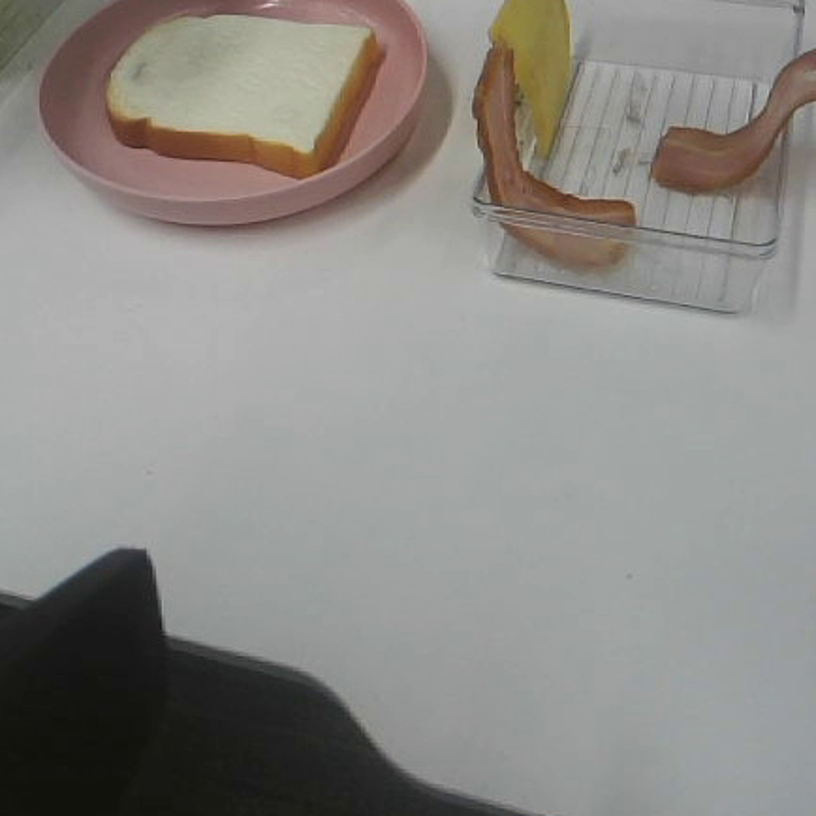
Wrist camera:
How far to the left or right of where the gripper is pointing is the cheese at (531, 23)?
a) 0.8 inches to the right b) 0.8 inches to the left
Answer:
a)
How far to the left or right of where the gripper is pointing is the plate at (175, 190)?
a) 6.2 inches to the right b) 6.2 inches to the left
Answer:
b)
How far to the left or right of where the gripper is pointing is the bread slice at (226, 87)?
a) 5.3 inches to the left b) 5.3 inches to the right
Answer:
a)
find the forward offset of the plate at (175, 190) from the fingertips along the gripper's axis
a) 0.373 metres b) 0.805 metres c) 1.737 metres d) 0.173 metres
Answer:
a)
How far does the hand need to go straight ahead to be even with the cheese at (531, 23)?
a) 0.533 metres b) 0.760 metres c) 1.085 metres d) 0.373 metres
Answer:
d)
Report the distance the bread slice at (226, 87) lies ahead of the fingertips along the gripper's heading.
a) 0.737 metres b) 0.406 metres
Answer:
b)
